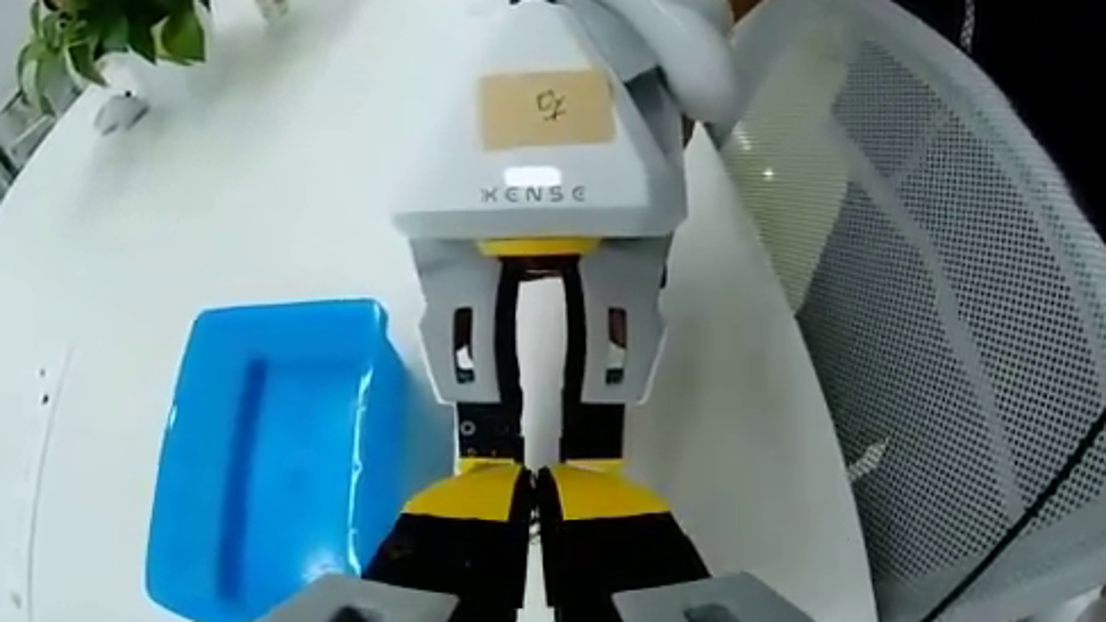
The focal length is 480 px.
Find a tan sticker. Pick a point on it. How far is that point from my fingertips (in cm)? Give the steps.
Where the fingertips would meet: at (546, 475), depth: about 11.6 cm
Tan sticker: at (530, 110), depth: about 8.4 cm
Ahead = object depth - fingertip depth = 8.4 - 11.6 = -3.2 cm
Right of the fingertips: about -0.4 cm
Down from the fingertips: about -8.4 cm
Straight-line distance = sqrt(ahead^2 + right^2 + down^2) = sqrt((-3.2)^2 + (-0.4)^2 + (-8.4)^2) = 9.0 cm
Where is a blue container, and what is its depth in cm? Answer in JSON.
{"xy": [278, 496], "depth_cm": 20.6}
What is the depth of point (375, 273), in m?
0.298
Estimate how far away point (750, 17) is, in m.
0.320
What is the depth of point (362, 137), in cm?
39.5
